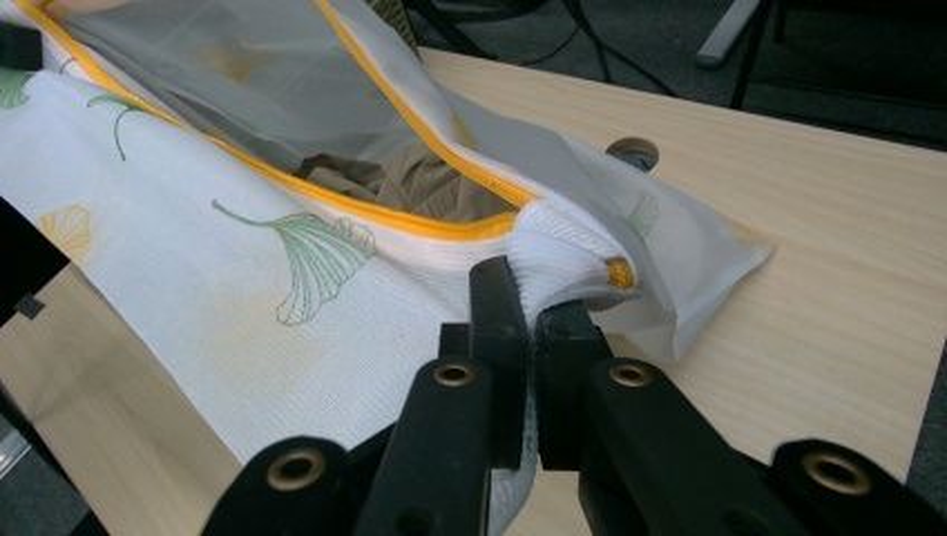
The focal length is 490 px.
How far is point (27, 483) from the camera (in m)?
1.17
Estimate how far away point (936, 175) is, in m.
0.37
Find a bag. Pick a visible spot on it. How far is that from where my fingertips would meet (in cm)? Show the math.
Where the fingertips would meet: at (511, 295), depth ~ 11.2 cm
Bag: at (284, 284), depth ~ 16.9 cm
Ahead = object depth - fingertip depth = 16.9 - 11.2 = 5.7 cm
Right of the fingertips ~ -7.4 cm
Down from the fingertips ~ 0.0 cm
Straight-line distance = sqrt(ahead**2 + right**2 + down**2) = sqrt(5.7**2 + (-7.4)**2 + 0.0**2) = 9.3 cm
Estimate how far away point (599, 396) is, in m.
0.07
